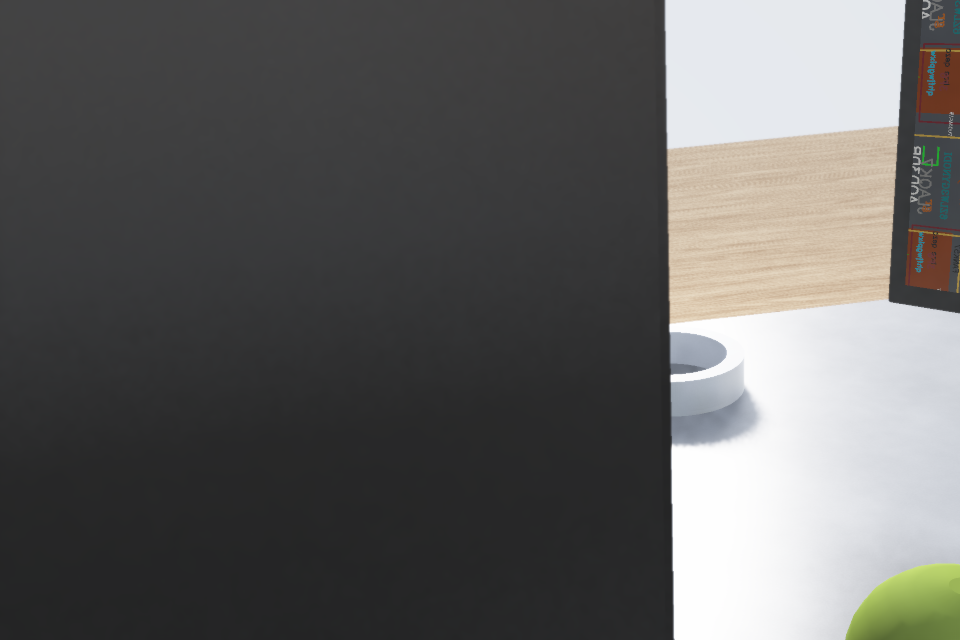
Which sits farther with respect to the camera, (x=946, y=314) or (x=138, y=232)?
(x=946, y=314)

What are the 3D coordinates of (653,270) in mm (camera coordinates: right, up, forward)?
(36, 10, 231)

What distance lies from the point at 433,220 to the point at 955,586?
0.27m

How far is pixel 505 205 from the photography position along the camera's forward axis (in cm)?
22.2

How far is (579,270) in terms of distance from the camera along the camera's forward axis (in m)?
0.23

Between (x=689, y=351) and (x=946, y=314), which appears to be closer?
(x=689, y=351)

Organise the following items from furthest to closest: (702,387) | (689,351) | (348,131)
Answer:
(689,351) > (702,387) > (348,131)

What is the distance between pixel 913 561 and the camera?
1.744 feet

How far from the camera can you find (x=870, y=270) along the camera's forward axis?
341.6cm

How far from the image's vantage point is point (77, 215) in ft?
0.69

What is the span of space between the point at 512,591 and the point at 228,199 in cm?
10.9

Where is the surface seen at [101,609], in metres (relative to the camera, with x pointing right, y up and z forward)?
(-0.081, -0.062, 0.237)

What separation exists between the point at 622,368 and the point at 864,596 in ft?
1.08

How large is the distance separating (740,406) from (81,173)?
0.56 m

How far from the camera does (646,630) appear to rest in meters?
0.26

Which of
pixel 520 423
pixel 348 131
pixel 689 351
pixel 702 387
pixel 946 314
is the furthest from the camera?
pixel 946 314

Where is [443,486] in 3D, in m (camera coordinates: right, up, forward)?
(-0.008, -0.036, 0.240)

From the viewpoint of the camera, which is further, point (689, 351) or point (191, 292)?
point (689, 351)

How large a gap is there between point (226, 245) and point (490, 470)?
0.245ft

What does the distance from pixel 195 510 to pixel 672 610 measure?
115 millimetres

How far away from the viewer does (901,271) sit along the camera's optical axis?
23.94 inches

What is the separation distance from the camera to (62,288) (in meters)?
0.21

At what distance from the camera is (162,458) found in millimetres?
228
